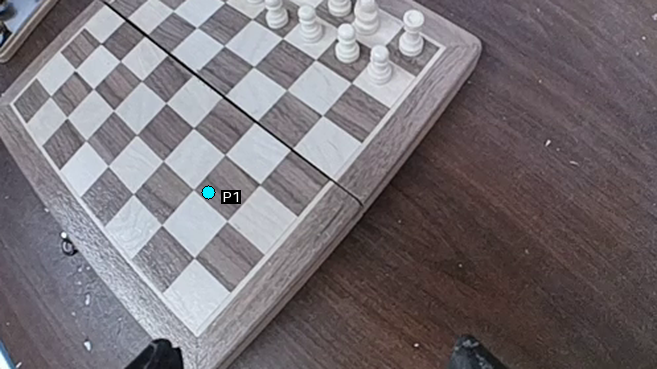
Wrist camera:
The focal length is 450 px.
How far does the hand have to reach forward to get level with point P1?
Something like 16.6 cm.

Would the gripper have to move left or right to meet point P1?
Should be left.

